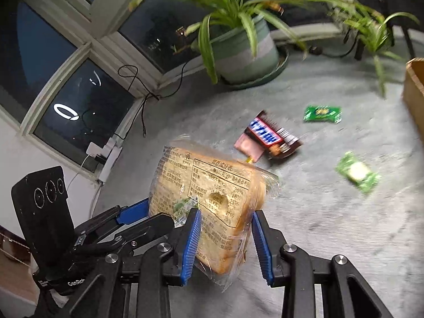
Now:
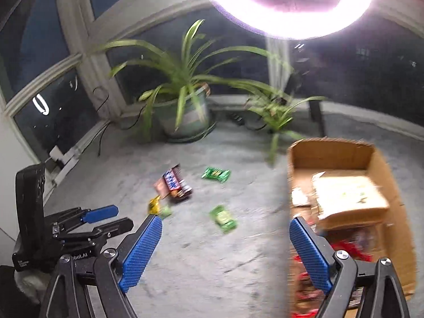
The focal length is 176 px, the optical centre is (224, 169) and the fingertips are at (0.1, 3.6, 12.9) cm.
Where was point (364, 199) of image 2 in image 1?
out of view
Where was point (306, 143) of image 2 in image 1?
[419, 64]
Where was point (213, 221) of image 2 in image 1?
[345, 180]
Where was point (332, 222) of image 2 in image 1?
out of view
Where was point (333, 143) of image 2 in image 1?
out of view
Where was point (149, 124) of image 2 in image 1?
[211, 59]
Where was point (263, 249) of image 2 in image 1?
[413, 208]
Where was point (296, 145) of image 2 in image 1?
[410, 65]
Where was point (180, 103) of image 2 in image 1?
[247, 28]
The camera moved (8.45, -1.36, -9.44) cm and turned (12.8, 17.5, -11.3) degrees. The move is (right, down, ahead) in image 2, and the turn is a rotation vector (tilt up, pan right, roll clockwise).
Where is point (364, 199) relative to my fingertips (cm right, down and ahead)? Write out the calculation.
Match in image 1: out of view, so can't triangulate
Depth ≈ 17.6 cm
Right of the camera ≈ 18.6 cm
Down from the camera ≈ 3.9 cm
Offset = (right, down, depth) - fingertips = (18.6, 3.9, 17.6) - (0.1, 3.6, 12.9) = (18.5, 0.3, 4.7) cm
Would closing now pinch that exact spot? no
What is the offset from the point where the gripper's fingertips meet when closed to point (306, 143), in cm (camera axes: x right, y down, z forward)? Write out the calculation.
Match in image 1: (419, 64)
Lens distortion: too large to triangulate
Depth ≈ 26.2 cm
Right of the camera ≈ 13.4 cm
Down from the camera ≈ -4.2 cm
Offset = (right, down, depth) - fingertips = (13.4, -4.2, 26.2) - (0.1, 3.6, 12.9) = (13.3, -7.8, 13.3) cm
Would closing now pinch that exact spot? no
